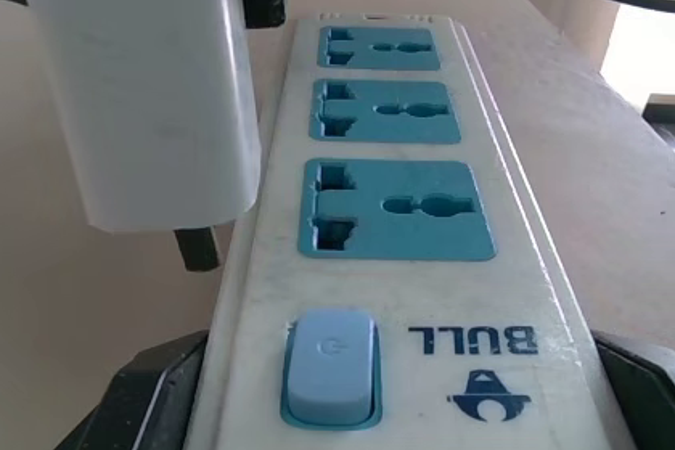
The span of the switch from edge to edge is 1.2 cm.
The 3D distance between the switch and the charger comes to 4.3 cm.
